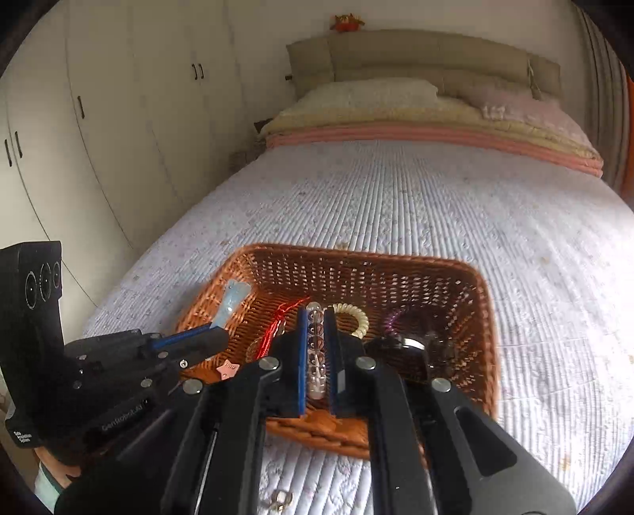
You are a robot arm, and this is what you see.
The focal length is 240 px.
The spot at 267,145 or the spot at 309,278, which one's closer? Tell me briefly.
The spot at 309,278 is the nearer one.

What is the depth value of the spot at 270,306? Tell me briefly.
288 mm or so.

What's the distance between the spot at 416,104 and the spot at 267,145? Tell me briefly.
About 687 mm, straight-line.

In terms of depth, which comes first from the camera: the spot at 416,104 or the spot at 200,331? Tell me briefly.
It looks like the spot at 200,331 is nearer.

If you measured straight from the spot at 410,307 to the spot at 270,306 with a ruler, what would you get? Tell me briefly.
They're about 162 mm apart.

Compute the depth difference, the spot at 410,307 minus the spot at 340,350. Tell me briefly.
Depth difference is 158 mm.

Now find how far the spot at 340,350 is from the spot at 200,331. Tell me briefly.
approx 110 mm

